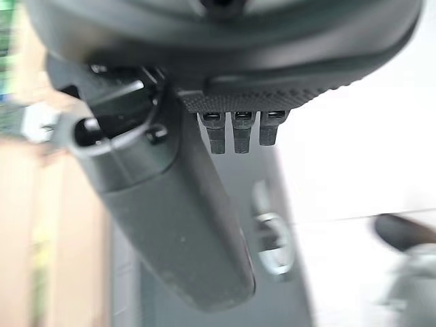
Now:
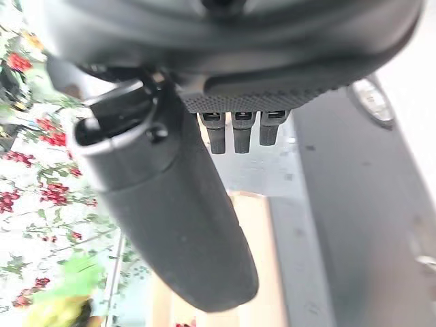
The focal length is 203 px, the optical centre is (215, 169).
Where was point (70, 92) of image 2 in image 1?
on the gripper
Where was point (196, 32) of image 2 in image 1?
moved
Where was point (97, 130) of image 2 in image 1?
on the gripper
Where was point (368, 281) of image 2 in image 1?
hidden
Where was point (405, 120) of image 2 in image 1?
hidden
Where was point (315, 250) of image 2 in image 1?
hidden
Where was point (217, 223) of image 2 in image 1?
on the gripper
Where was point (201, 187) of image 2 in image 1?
on the gripper
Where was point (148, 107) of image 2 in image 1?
on the gripper
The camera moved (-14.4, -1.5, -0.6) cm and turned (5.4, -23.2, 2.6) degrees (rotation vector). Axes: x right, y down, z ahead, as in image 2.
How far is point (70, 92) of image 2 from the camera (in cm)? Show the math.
Same point in image 1: it moves with the camera, so can't triangulate
Depth by eye ≈ 5.5 cm
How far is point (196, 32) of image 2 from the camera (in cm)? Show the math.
Same point in image 1: it moved, so can't triangulate
Depth by eye ≈ 4.5 cm
